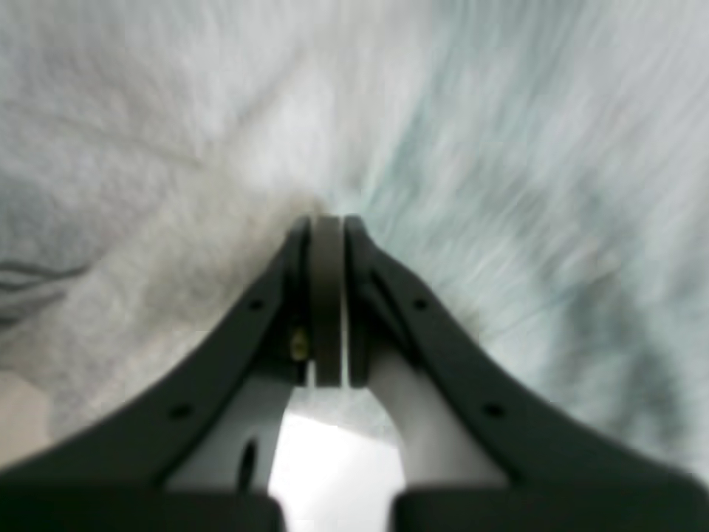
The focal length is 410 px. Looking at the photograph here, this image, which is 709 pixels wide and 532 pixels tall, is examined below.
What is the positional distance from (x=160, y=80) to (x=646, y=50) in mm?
186

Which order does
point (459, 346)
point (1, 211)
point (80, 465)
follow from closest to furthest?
point (80, 465), point (459, 346), point (1, 211)

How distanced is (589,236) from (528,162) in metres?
0.037

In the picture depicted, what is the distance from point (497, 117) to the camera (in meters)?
0.158

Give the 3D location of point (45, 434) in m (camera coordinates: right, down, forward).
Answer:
(-0.132, 0.072, 0.167)

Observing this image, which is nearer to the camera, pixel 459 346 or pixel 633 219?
pixel 459 346

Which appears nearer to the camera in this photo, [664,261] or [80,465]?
[80,465]

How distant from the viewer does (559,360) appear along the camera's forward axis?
0.165m

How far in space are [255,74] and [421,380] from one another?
13.0 cm

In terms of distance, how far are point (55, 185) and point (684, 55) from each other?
242mm

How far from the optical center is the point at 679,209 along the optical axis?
15.9cm

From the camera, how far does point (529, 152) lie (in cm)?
15.9

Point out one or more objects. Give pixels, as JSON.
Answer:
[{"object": "cloth", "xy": [160, 147]}]

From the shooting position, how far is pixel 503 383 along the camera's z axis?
0.064 m

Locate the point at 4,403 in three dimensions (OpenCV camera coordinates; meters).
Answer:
(-0.150, 0.059, 0.166)

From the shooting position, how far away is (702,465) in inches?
6.33

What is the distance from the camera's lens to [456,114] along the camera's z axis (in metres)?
0.156

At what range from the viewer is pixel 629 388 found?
16.4 cm
